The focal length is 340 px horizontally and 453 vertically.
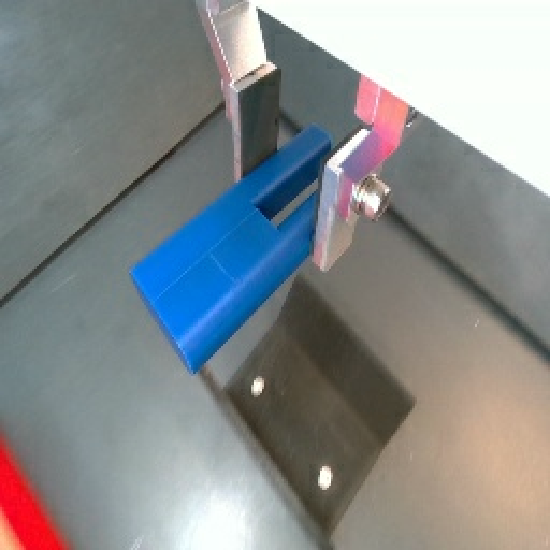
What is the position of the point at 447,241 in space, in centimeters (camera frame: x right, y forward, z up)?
(17.1, 31.9, 2.5)

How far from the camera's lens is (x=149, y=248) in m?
0.355

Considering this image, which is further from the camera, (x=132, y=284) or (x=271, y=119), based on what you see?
(x=132, y=284)

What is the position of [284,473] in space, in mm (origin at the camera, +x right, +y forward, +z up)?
(13, 262, -115)

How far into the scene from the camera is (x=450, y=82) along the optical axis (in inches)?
2.64

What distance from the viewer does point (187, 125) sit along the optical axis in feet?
1.310

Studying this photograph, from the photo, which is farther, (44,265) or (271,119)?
(44,265)

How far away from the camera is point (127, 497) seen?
0.885 ft

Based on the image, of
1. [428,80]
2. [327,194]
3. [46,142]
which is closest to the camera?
[428,80]

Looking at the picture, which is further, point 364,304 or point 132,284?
point 132,284

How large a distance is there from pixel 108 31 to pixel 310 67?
0.712ft

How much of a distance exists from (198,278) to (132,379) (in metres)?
0.218

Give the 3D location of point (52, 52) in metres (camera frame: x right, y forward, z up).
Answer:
(-0.212, 0.328, 0.166)

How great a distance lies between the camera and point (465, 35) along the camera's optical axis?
61 millimetres

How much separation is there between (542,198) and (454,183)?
6.7 cm

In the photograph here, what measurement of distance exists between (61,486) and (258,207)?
10.26 inches

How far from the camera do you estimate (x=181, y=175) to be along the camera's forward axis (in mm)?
388

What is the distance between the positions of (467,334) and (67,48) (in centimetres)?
43.6

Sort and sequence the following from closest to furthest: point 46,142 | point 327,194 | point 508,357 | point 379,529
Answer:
point 327,194 → point 379,529 → point 508,357 → point 46,142

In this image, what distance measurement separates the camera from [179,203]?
14.71 inches

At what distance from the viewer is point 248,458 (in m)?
0.275

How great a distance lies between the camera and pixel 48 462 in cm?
28.2

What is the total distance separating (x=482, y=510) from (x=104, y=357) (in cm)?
33.1
